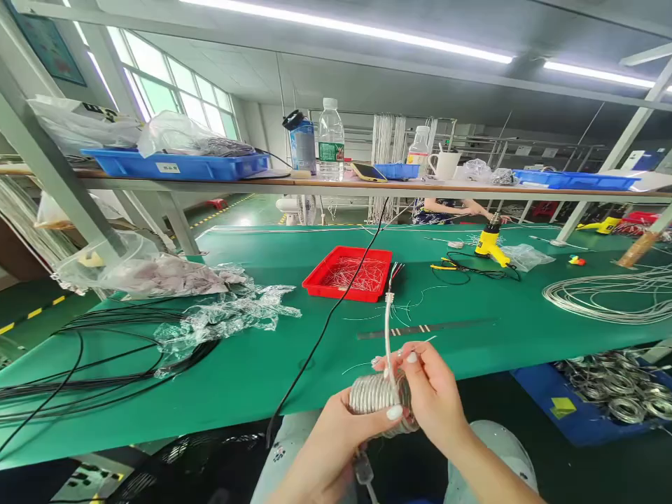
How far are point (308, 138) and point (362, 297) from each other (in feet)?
2.02

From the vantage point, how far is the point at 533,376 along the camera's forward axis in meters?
0.94

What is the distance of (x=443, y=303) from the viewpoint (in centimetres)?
66.9

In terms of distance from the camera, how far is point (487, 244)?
0.95 meters

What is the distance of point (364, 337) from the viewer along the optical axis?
0.56m

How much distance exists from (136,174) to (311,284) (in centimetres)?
50.0

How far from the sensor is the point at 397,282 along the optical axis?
0.80m

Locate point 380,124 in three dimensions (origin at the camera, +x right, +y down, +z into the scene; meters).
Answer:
(0.441, -1.664, 2.156)

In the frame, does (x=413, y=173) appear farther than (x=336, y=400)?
Yes

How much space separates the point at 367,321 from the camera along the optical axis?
0.60 m

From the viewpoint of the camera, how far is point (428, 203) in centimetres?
148.4

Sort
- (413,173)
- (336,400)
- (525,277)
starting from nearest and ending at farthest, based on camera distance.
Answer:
(336,400) → (413,173) → (525,277)

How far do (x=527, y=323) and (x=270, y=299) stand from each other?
0.78m

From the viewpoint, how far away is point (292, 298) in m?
0.73

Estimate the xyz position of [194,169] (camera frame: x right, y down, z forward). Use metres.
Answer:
(-0.271, -0.215, 0.504)

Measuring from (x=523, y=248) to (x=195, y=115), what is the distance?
5.66 m

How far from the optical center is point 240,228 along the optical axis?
140.5cm

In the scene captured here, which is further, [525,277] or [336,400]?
[525,277]

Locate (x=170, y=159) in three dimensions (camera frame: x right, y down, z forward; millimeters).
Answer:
(-307, -234, 496)

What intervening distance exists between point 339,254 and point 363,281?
23.2 cm

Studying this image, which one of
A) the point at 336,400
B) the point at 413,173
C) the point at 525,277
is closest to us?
the point at 336,400

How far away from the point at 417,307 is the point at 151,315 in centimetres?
74.0
